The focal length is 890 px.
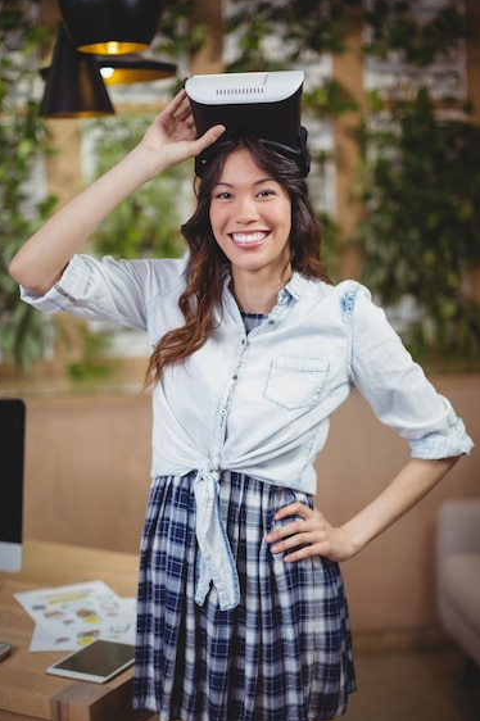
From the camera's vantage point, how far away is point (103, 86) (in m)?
2.32

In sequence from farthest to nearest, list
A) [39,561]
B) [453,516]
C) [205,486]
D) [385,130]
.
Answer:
[385,130] → [453,516] → [39,561] → [205,486]

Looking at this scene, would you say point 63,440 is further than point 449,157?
No

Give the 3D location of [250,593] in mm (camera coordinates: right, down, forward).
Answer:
(19, 402, 1540)

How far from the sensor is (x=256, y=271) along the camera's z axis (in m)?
1.63

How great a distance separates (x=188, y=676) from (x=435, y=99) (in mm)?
3225

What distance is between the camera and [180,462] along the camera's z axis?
61.8 inches

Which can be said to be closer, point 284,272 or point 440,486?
point 284,272

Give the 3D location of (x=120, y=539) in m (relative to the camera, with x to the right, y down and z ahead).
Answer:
(-0.47, 0.70, 3.50)

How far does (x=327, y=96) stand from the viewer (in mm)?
3941

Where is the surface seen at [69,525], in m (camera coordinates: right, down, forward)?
(-0.66, 0.64, 3.46)

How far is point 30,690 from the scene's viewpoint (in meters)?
1.66

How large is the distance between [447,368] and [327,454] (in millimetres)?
776

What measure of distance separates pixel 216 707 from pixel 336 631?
9.8 inches

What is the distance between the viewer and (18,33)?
385 centimetres

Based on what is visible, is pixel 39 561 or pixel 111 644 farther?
pixel 39 561

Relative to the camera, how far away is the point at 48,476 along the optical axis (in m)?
3.43

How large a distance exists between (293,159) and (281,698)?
37.1 inches

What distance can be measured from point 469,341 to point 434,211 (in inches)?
24.2

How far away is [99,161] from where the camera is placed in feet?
12.7

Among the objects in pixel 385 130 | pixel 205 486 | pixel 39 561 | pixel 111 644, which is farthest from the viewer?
pixel 385 130

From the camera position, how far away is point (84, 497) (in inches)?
136

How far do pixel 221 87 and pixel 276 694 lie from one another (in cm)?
104
